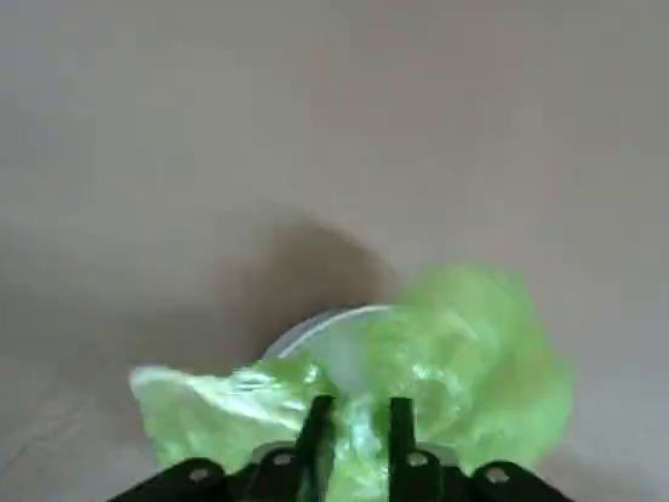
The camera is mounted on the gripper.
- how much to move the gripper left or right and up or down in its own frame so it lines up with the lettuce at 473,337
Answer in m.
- right by 0.037 m, up by 0.026 m
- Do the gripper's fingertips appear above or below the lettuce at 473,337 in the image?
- below
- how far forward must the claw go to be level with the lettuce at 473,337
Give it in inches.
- roughly 0.5 in
